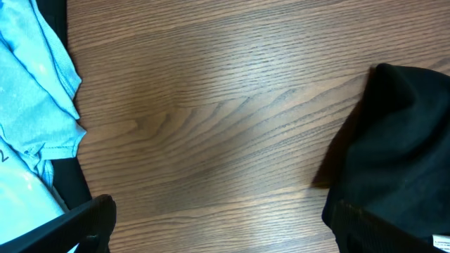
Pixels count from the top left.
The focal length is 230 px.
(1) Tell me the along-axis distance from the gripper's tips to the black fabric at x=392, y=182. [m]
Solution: The black fabric at x=392, y=182 is 0.118 meters ahead.
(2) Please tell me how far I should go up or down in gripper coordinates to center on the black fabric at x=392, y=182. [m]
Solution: Move the gripper 0.085 meters down.
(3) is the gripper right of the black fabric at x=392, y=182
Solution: no
